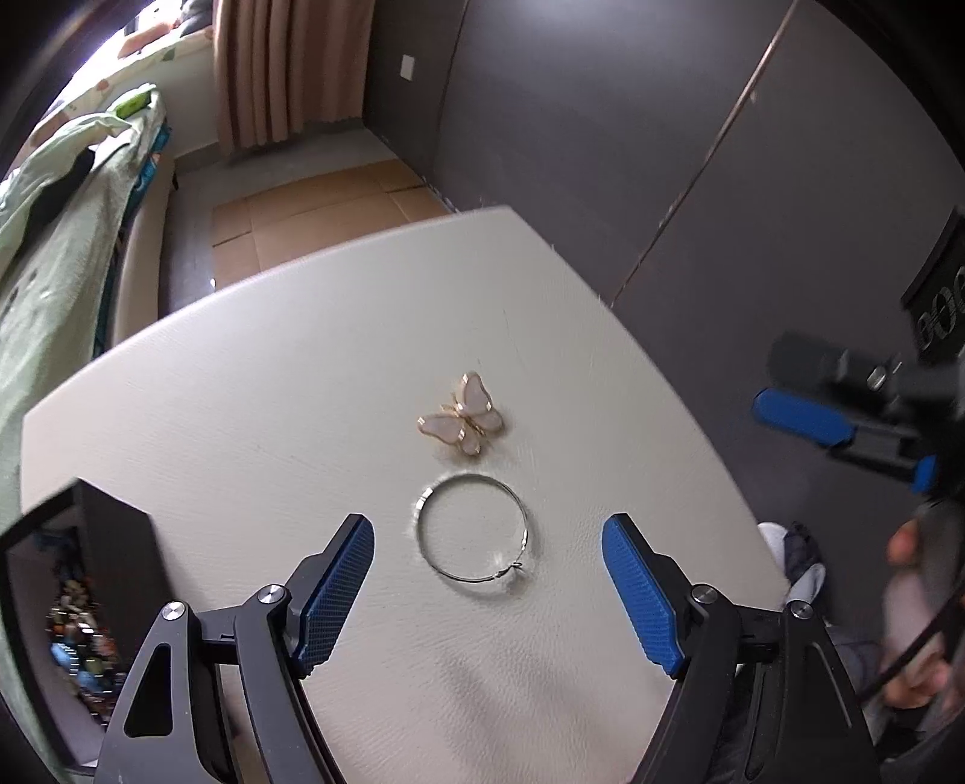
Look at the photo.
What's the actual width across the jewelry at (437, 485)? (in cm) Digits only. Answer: 5.1
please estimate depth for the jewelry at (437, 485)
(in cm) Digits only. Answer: 16.3
